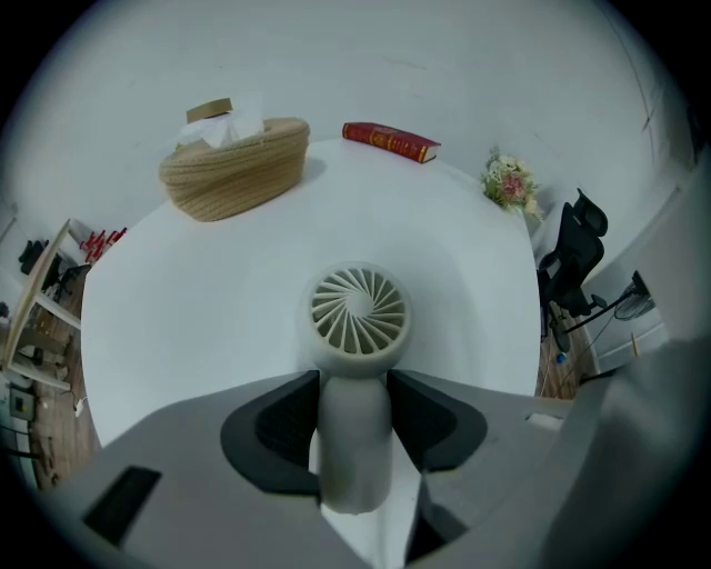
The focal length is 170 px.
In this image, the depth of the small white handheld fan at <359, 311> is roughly 3.8 in.
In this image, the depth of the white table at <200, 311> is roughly 4.3 in.
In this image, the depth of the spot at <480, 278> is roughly 7.9 in.
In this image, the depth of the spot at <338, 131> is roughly 14.1 in.
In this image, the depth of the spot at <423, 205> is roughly 9.9 in.
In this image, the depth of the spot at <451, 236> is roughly 9.1 in.
